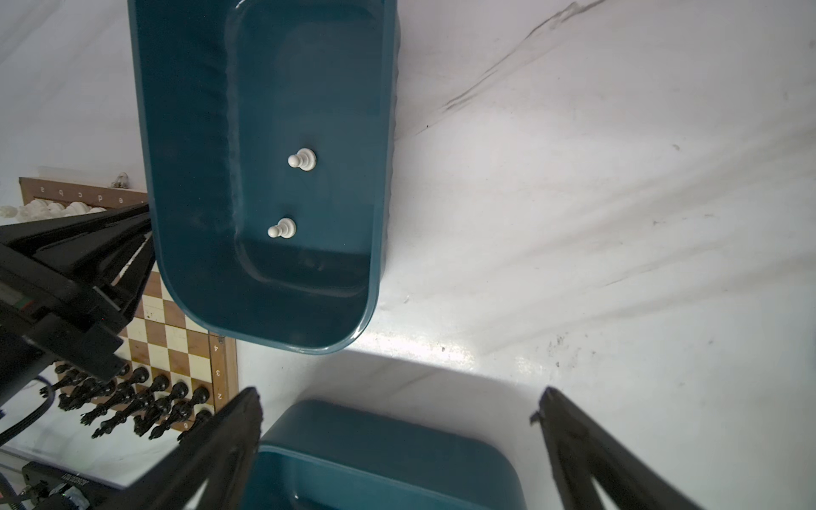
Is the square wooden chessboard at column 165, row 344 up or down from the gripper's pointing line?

down

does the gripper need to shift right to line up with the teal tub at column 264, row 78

no

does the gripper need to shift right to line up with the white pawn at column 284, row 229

no

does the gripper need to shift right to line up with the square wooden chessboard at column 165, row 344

no

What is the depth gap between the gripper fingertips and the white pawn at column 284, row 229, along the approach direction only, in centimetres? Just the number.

15.8

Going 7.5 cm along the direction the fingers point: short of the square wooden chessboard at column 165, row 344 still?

yes

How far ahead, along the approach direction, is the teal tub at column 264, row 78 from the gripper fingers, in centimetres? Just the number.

19.2

